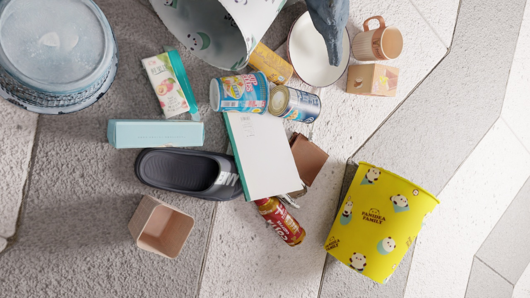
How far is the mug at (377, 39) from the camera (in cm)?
99.0
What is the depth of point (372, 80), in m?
0.97
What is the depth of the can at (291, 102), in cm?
89.8
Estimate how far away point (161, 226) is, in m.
0.71
